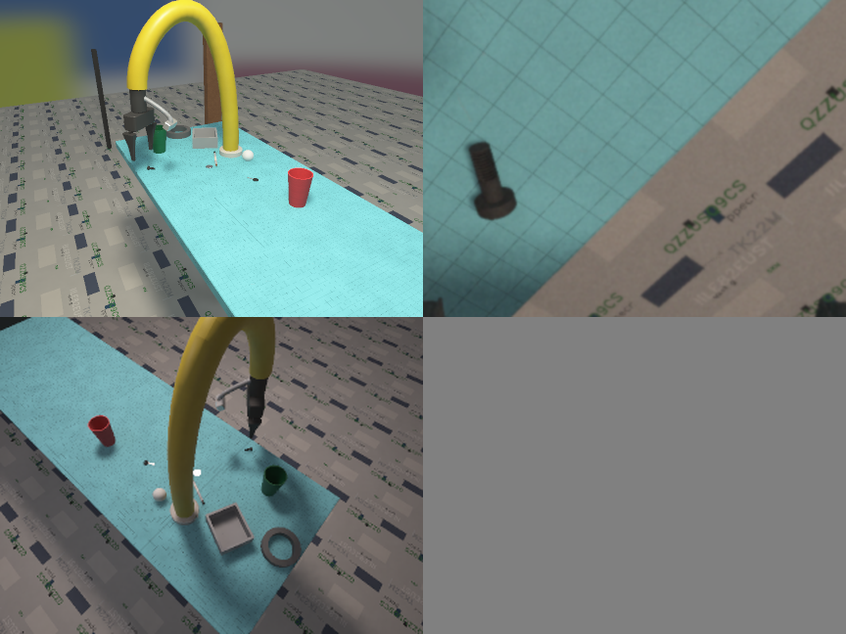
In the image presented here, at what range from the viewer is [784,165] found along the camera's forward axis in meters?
1.151

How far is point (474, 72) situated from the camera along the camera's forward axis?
0.187 meters

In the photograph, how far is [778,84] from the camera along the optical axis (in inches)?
41.91

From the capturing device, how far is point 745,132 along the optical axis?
1.107 m

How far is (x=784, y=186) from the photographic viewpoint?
1174mm

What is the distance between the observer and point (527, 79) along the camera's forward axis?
0.190m

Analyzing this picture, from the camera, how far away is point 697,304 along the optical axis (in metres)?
1.312
